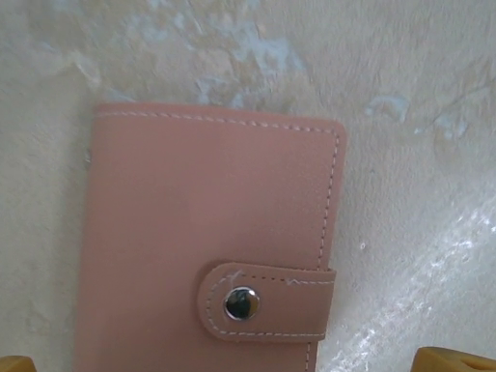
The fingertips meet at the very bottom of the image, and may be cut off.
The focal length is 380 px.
In the wrist camera image, does the gripper need to move up or down to point straight at the card holder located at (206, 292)? Answer: up
How much further along its pointing direction must the tool tip go to reach the level of the card holder? Answer: 17 millimeters
Does the hand's line of travel pass the shiny metal snap located at (242, 301) at a distance of 20 millimeters or less? (Y/N) Answer: Y
What left-right shift would put the TCP in line with the card holder? Answer: 4 millimeters to the left
